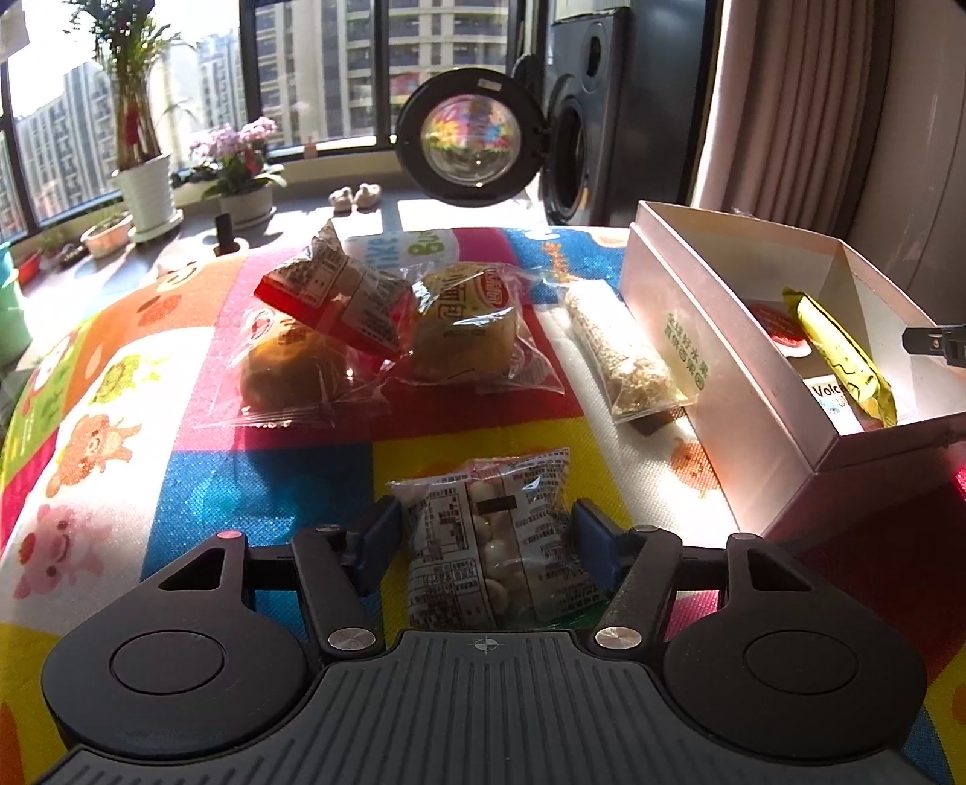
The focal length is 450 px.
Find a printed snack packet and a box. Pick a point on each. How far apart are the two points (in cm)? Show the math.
Printed snack packet: pixel (491, 563), depth: about 12.2 cm
Box: pixel (796, 480), depth: about 12.5 cm
Gap in the image plane: about 10.6 cm
Depth gap = 12.5 - 12.2 = 0.3 cm
Distance = sqrt(gap in the image plane^2 + depth gap^2) = sqrt(10.6^2 + 0.3^2) = 10.6 cm
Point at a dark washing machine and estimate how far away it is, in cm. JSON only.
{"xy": [615, 134], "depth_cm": 83.3}
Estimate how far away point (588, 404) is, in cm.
21.4
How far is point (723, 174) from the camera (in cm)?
50.9
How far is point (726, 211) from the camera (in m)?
0.555
